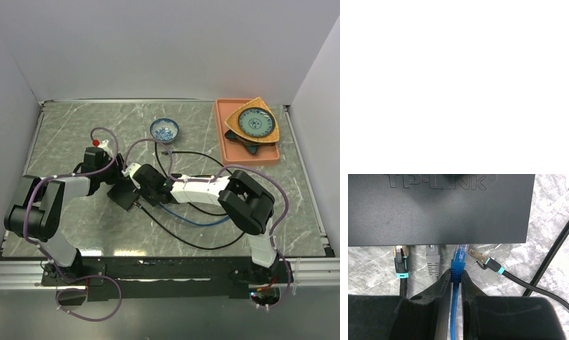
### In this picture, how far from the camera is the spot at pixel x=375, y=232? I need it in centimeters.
10.6 cm

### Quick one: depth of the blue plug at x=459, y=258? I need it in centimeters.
13.3 cm

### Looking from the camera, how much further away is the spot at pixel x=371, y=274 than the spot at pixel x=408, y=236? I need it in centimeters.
3.1 cm

